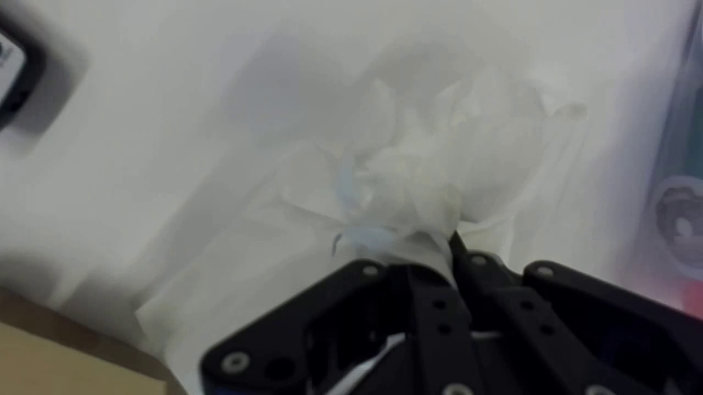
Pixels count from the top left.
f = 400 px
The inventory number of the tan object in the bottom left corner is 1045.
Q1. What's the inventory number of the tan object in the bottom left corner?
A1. It's 1045.

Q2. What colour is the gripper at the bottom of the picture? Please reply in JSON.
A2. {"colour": "black"}

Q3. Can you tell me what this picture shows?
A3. A robotic gripper is holding a crumpled, thin white sheet or bag over a pale surface, with parts of a few other objects visible around the edges.

Q4. Could you tell me how far apart the cardboard box seen at column 66, row 356 and the point at column 459, row 343 really are?
A4. About 0.174 m.

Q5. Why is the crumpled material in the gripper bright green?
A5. It isn't bright green; the crumpled material is mostly white.

Q6. is the camera less than 0.4 m away from the point at column 659, row 252
Return a boolean.
A6. True

